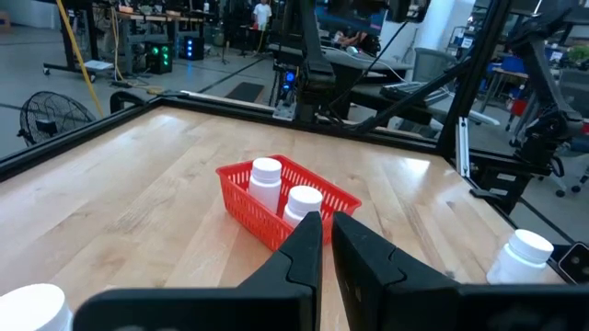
### Turn the photo upside down with a half-turn. Is the cap at (x=532, y=247) then to the left or right of the bottle at (x=264, y=182)?
Left.

### If this photo were rotated a quarter turn clockwise, which part would the cap at (x=532, y=247) end up in, bottom or top?
Bottom.

